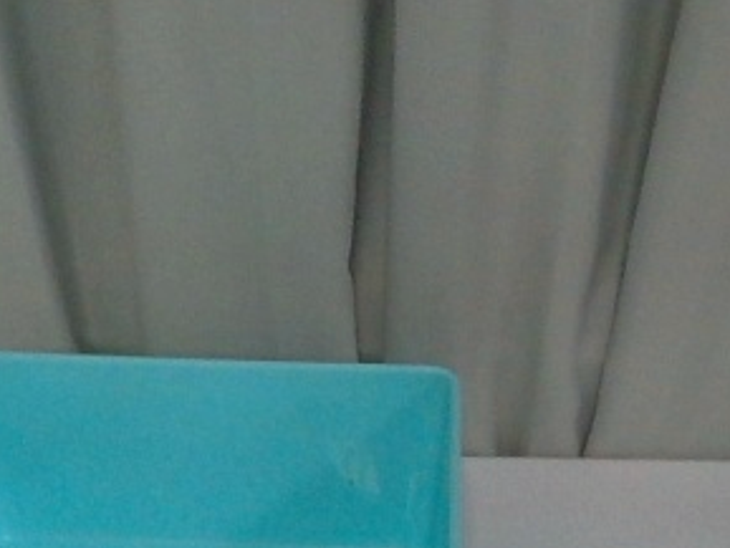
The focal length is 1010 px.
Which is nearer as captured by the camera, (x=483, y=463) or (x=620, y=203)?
(x=620, y=203)

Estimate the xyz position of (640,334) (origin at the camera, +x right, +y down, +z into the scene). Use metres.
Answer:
(0.141, 0.031, 0.514)

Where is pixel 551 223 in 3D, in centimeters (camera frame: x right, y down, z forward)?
(8.9, -2.3, 48.7)

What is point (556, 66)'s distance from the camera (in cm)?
44.9

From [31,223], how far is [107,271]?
46 mm

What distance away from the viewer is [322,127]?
0.458 m

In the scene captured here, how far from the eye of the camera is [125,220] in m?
0.501

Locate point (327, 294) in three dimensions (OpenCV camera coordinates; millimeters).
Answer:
(-18, 11, 498)

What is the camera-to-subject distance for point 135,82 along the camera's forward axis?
1.500ft

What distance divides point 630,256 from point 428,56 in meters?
0.139

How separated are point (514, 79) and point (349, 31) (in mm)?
75

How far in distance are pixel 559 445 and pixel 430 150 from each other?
7.64 inches

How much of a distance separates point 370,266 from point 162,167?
0.360 ft

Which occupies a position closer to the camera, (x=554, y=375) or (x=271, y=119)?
(x=271, y=119)

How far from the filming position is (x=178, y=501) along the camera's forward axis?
0.481 m

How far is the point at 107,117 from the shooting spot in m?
0.479

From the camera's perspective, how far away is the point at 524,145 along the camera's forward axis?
1.536ft

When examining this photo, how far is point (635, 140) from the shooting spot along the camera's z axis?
474 millimetres

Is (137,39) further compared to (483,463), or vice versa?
(483,463)

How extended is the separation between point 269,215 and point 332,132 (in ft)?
0.170

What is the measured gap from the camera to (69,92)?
47.8 centimetres
